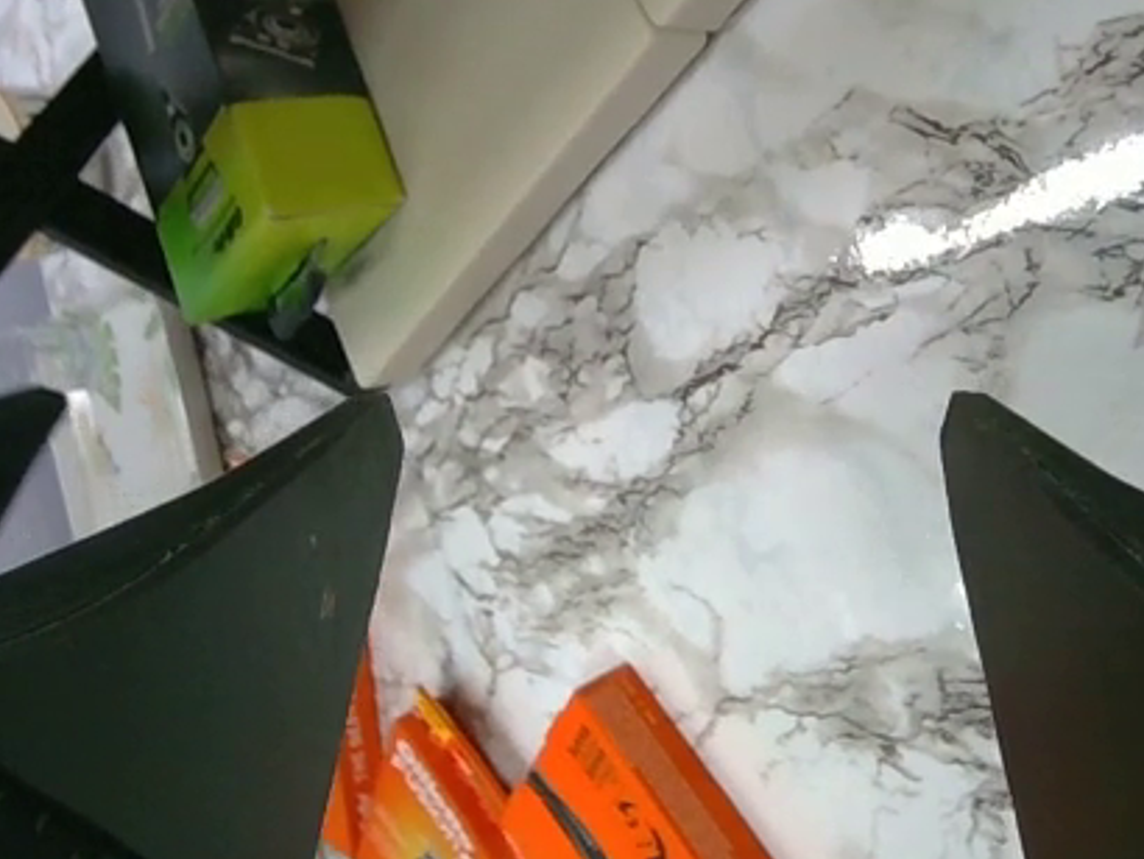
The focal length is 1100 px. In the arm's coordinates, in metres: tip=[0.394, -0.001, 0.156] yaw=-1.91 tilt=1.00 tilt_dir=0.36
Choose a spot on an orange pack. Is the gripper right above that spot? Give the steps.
Orange pack: pixel (637, 849)
Spot straight below the gripper: (1127, 282)
Error right in the picture ≈ -0.155 m
Error up in the picture ≈ -0.216 m
Picture right, in the arm's axes = (cos(yaw), sin(yaw)) = (cos(-1.91), sin(-1.91)) = (-0.333, -0.943)
Picture up, in the arm's axes = (-sin(yaw), cos(yaw)) = (0.943, -0.333)
Move = error right * picture right + error up * picture up = -0.155 * (-0.333, -0.943) + (-0.216) * (0.943, -0.333) = (-0.152, 0.218) m
Target = tip + move = (0.394, -0.001) + (-0.152, 0.218) = (0.242, 0.217) m
Length of the move = sqrt((-0.152)^2 + 0.218^2) = 0.266 m
Lined up (within 0.02 m)? 0.266 >= 0.02, so no
